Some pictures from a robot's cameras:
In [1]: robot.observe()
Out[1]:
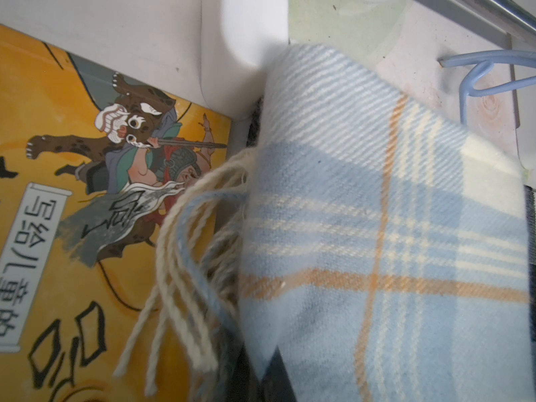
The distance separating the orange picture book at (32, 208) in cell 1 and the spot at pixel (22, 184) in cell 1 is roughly 1 cm.
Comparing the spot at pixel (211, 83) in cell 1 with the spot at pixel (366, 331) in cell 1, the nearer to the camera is the spot at pixel (366, 331) in cell 1.
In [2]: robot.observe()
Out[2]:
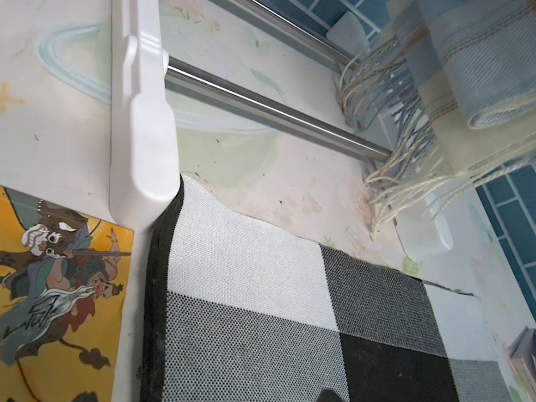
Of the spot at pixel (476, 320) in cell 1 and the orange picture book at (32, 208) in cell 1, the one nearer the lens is the orange picture book at (32, 208) in cell 1.
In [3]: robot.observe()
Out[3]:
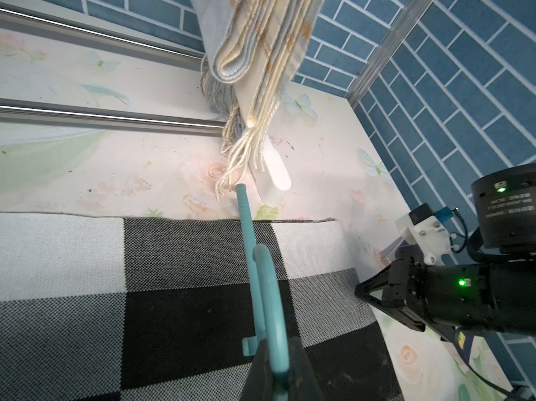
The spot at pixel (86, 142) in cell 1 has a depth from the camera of 10 cm.
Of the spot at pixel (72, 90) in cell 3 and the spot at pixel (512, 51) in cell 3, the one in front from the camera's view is the spot at pixel (72, 90) in cell 3.
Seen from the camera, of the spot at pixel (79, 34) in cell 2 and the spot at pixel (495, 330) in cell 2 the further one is the spot at pixel (495, 330) in cell 2.
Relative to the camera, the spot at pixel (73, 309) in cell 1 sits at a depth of 8 cm.
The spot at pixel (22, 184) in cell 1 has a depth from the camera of 8 cm.
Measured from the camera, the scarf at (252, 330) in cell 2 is 21 cm away.
